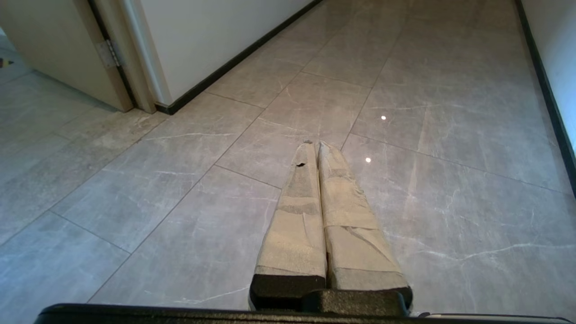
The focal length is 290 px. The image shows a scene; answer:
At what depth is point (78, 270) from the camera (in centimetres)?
81.6

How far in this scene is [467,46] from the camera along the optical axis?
6.550ft

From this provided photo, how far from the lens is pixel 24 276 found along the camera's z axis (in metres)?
0.804

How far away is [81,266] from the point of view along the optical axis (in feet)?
2.707

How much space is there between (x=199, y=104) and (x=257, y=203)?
2.275 feet

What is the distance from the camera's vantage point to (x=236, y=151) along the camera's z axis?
118.3cm

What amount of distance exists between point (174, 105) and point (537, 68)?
6.876ft

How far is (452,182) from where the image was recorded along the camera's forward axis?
42.50 inches

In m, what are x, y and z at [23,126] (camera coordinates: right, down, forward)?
(-1.188, -0.183, 1.292)

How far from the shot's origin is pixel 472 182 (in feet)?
3.535

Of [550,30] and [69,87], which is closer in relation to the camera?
[69,87]

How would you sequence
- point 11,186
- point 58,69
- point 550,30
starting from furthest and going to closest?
point 550,30
point 58,69
point 11,186

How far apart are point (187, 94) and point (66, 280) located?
92.7cm

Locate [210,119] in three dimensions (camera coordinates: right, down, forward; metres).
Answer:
(-0.364, -0.222, 1.339)

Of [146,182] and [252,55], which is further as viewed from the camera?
[252,55]

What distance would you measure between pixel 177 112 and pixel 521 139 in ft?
5.085

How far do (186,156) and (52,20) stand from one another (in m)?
0.803

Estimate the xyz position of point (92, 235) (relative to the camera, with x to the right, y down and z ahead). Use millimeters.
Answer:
(-611, 209, 896)

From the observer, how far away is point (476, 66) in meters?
1.771

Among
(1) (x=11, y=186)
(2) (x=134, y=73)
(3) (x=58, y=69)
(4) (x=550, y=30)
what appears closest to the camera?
(1) (x=11, y=186)

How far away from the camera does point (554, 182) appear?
42.87 inches

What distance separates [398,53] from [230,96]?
3.770 feet

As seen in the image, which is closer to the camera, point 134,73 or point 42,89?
point 134,73
